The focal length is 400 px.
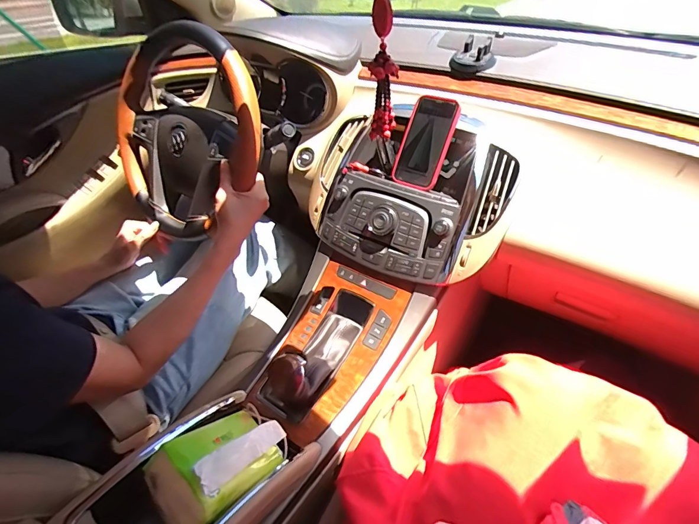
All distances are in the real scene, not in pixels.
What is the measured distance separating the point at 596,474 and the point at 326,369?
1.248 ft

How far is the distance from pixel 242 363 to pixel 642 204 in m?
0.723

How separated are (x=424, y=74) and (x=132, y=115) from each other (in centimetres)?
57.9

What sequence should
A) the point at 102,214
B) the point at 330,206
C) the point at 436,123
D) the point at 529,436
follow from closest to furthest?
the point at 529,436 → the point at 436,123 → the point at 330,206 → the point at 102,214

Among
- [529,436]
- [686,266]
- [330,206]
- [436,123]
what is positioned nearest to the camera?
[529,436]

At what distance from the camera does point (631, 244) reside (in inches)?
23.04

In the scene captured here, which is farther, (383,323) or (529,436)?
(383,323)

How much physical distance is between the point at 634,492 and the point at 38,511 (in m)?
0.644

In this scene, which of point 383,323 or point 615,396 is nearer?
point 615,396

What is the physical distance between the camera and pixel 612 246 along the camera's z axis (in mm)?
597

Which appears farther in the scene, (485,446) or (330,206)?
(330,206)

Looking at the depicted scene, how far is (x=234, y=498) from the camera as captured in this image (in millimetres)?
459

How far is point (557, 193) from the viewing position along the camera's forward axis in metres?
0.618

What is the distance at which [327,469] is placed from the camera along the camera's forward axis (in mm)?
590

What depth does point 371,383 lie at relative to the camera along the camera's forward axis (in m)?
0.645

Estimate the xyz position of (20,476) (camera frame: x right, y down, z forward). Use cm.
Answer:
(-35.4, 23.1, 42.6)

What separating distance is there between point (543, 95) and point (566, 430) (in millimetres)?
531

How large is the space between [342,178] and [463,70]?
0.304 m

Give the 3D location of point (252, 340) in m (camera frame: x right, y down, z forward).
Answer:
(-0.205, 0.166, 0.836)

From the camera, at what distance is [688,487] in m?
0.402

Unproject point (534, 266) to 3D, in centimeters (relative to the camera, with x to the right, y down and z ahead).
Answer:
(30.8, 0.7, 65.8)

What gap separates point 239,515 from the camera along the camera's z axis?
44.9 cm

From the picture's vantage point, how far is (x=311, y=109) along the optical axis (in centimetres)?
87.0
